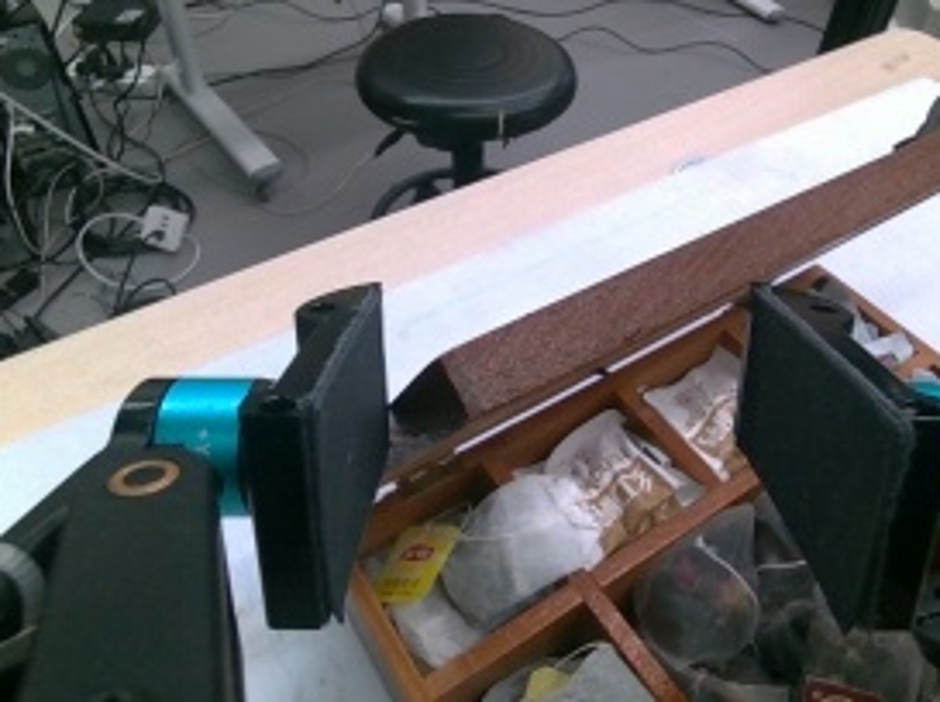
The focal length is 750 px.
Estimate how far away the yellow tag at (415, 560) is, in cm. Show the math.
True size ≈ 2.7 cm
Edges: (393, 601), (433, 529)
Apparent size = √((433 − 393)² + (601 − 529)²) = 82 px
Distance = focal length × true size ÷ apparent size = 750 × 2.7 ÷ 82 = 24.7 cm
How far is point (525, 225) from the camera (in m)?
0.464
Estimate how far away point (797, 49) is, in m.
2.036
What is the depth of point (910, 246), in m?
0.449
